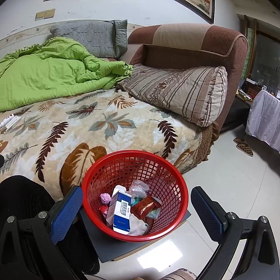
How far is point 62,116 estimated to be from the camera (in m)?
0.439

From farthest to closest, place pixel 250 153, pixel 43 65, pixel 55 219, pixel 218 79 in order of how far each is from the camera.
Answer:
pixel 250 153, pixel 43 65, pixel 218 79, pixel 55 219

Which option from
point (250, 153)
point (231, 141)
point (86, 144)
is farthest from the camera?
point (231, 141)

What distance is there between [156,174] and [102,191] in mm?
144

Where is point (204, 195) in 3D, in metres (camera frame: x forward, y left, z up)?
(0.088, -0.051, -0.042)

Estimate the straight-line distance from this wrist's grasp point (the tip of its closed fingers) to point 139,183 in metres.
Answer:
0.218

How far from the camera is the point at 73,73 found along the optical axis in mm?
703

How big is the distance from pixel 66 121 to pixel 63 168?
21.6 cm

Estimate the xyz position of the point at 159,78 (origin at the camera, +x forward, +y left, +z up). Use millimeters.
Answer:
(662, -109, 337)

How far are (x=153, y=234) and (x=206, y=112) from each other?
1.412 ft

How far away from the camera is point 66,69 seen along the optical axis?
672 millimetres

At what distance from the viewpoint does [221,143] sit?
4.118 feet

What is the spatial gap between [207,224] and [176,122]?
448 mm

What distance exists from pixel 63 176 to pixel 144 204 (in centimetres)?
20.2

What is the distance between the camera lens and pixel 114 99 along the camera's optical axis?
612 millimetres

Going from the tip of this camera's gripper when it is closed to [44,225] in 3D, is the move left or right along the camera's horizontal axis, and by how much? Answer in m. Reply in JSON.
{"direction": "left", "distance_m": 0.054}

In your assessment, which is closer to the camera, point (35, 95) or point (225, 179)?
point (35, 95)

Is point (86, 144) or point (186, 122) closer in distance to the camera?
point (86, 144)

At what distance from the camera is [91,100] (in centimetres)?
58.7

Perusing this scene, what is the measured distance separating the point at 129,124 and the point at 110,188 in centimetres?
21.3

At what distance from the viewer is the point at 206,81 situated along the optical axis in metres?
0.450

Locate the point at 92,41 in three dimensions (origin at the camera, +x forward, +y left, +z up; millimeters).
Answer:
(772, 357, 780)

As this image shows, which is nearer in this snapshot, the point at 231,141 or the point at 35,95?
the point at 35,95

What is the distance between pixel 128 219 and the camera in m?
0.229

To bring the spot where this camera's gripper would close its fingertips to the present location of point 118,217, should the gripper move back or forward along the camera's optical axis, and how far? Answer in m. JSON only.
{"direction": "forward", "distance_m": 0.094}

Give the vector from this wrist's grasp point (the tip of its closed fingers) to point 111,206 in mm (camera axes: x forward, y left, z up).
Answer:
(133, 61, -102)

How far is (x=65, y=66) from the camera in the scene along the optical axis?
2.188ft
